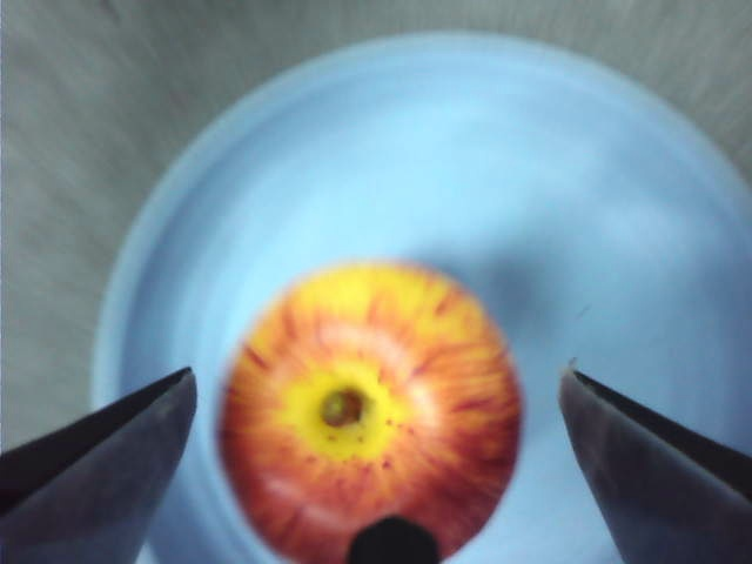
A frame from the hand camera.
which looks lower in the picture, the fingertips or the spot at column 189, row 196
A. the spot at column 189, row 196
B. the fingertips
B

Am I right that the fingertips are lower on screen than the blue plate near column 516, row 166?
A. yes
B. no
A

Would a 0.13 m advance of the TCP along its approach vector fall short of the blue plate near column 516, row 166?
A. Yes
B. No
B

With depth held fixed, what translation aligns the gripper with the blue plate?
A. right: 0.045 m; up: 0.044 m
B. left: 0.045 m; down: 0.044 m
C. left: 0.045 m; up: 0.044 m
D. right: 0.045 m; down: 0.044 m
A

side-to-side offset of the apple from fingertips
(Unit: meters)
left: 0.003 m

